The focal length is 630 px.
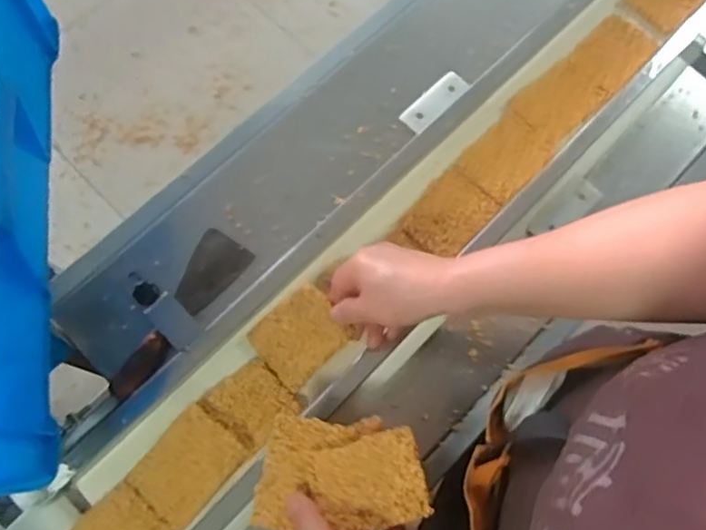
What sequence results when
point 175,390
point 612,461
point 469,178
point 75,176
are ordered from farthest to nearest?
point 75,176 > point 469,178 > point 175,390 > point 612,461

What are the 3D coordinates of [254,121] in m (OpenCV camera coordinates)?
(-0.105, -0.154, 0.676)

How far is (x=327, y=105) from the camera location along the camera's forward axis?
26.38 inches

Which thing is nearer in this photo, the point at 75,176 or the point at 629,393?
the point at 629,393

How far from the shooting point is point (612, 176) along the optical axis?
2.213ft

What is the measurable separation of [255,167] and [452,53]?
25.3cm

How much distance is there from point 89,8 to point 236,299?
1273mm

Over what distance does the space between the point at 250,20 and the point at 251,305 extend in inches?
43.97

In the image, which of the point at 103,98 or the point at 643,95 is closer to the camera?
the point at 643,95

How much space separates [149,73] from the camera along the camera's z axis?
146.8 centimetres

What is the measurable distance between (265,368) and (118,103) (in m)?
1.080

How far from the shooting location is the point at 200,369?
1.951 feet

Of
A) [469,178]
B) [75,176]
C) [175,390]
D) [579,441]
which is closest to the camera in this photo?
[579,441]

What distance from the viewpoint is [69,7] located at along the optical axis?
156.0 centimetres

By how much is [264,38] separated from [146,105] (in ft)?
1.055

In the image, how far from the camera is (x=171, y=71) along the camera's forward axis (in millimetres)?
1472

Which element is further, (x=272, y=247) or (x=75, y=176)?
(x=75, y=176)

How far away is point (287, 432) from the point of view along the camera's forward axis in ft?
1.732

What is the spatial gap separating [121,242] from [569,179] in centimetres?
45.8

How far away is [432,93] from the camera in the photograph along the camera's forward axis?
0.680m

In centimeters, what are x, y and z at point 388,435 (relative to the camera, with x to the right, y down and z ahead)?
(2.8, 13.4, 50.5)

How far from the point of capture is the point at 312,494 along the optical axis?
0.500m

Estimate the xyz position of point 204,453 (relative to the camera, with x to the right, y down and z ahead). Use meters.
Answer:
(-0.130, 0.165, 0.564)
